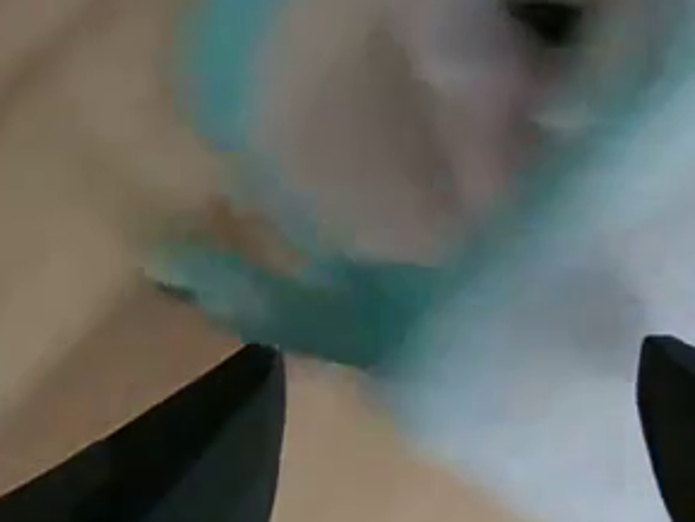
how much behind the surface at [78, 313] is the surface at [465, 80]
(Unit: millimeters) 29
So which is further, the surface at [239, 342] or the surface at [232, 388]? surface at [239, 342]
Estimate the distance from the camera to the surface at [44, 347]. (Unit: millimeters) 161
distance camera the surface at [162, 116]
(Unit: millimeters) 164
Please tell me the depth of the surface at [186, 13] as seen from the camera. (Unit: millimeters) 163
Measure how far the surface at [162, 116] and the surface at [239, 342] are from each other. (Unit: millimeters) 52
